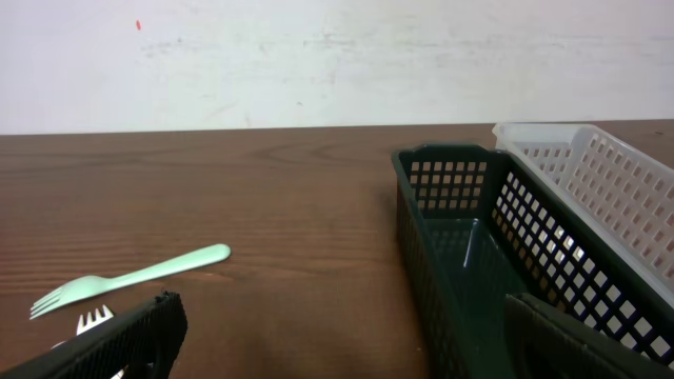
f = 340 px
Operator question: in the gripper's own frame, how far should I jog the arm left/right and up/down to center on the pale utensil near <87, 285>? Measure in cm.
21.7 cm to the left; 13.0 cm down

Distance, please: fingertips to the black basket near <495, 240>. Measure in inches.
approx. 12.3 in

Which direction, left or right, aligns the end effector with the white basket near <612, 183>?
right

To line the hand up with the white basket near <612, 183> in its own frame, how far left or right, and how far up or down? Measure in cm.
28.9 cm to the right; 8.0 cm down

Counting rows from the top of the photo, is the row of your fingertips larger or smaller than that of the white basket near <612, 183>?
larger

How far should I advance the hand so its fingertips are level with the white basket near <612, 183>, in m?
approx. 0.255 m

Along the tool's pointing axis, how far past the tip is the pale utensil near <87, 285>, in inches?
approx. 6.1 in

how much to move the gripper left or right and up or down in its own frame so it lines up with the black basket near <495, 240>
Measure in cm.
16.5 cm to the right; 13.5 cm down

